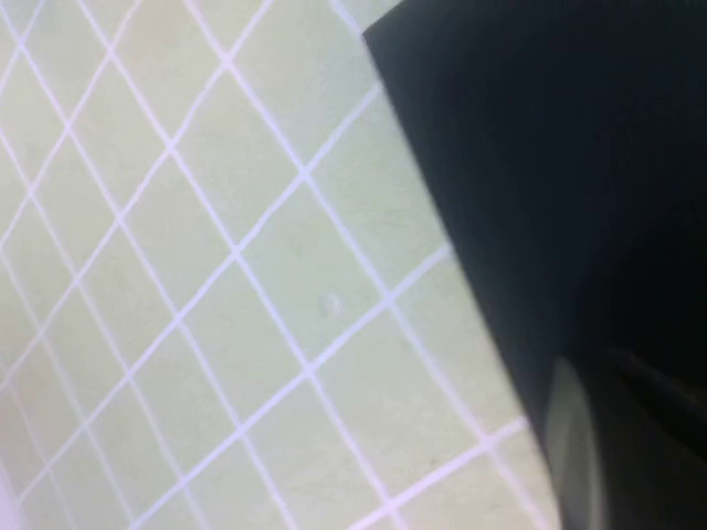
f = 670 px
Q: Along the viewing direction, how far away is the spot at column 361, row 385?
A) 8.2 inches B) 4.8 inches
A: A
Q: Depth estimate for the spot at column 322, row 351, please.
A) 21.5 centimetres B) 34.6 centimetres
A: A
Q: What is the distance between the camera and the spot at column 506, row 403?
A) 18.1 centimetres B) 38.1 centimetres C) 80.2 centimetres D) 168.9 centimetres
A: A
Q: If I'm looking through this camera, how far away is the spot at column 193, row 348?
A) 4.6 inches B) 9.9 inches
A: B
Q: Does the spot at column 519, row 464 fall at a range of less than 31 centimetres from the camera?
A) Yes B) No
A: A
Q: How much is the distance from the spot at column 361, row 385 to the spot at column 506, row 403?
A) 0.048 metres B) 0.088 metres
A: A
